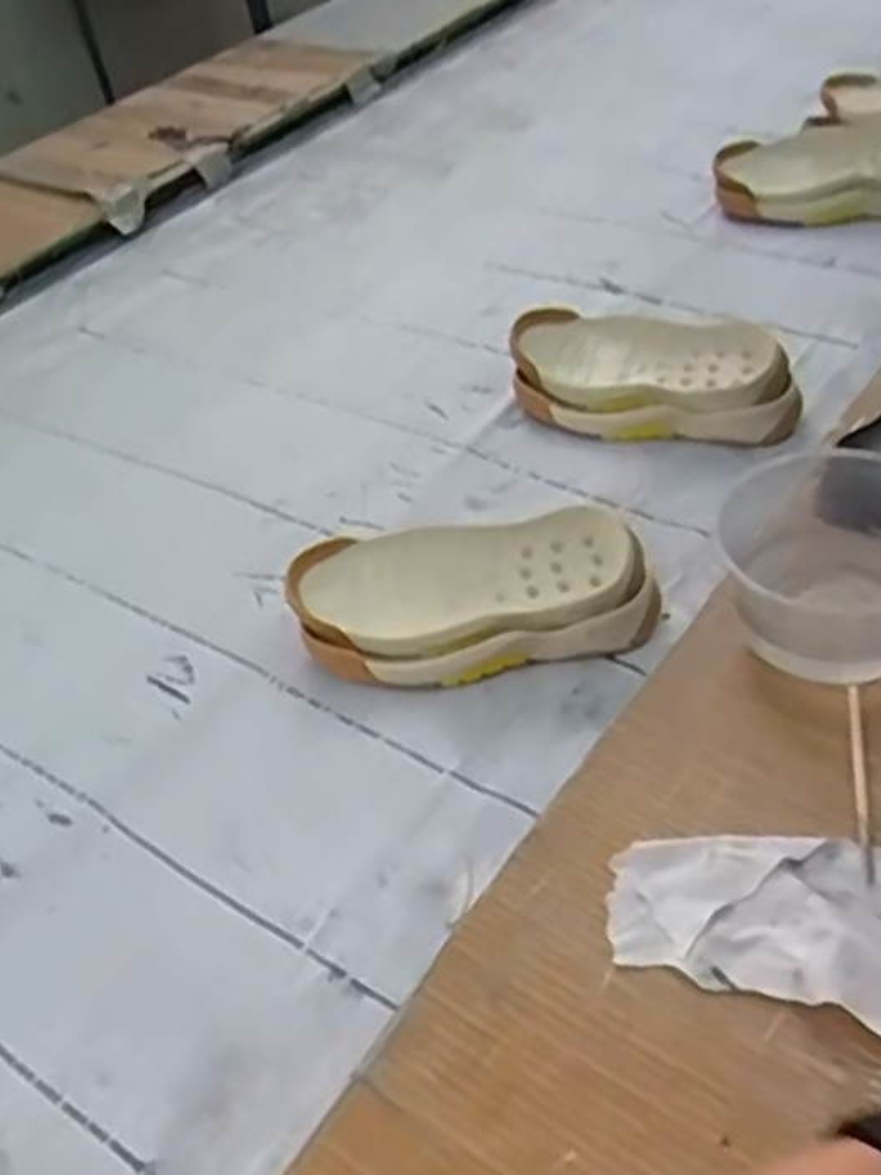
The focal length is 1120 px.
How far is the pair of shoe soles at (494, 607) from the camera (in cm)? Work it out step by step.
Edges: (299, 624), (655, 578)
True span: about 22.8 cm
Span in the image = sqrt((655 - 299)^2 + (624 - 578)^2) = 359 px
Distance = focal length * true span / span in the image = 1120 * 22.8 / 359 = 71.1 cm
